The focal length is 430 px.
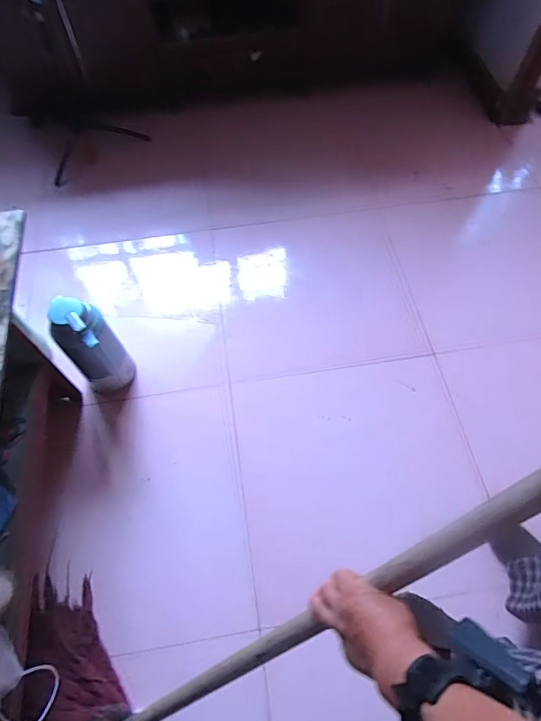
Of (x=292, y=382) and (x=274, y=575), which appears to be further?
(x=292, y=382)

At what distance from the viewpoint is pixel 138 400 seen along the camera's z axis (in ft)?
3.865

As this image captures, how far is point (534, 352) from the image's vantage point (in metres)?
1.203

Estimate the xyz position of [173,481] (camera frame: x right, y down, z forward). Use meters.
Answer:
(-0.246, 0.309, 1.106)

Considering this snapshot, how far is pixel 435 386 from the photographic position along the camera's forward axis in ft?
3.902

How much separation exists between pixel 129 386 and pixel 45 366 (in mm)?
238

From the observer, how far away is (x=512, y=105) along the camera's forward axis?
1573 mm

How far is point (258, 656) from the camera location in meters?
0.559

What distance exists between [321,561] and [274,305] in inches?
31.09

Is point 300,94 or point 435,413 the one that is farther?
point 300,94

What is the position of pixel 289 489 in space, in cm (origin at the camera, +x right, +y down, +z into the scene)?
(5.0, 33.5, 112.8)

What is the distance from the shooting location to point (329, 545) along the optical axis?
1067 mm

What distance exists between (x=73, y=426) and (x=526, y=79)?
185.5cm

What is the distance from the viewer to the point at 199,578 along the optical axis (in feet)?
3.320

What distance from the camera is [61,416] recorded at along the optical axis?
1.121 metres

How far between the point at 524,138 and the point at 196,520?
177.6cm

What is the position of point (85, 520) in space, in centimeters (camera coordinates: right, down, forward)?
(-44.7, 38.8, 105.1)

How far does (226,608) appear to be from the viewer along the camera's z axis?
97.6cm

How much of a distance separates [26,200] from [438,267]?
5.104 ft

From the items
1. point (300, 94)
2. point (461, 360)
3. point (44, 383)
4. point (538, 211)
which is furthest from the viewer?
point (300, 94)

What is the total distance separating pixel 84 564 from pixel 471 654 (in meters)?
0.917

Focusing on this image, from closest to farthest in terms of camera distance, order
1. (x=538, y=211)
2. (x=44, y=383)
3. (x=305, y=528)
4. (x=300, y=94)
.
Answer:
(x=44, y=383)
(x=305, y=528)
(x=538, y=211)
(x=300, y=94)

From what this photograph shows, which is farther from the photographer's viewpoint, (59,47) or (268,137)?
(268,137)
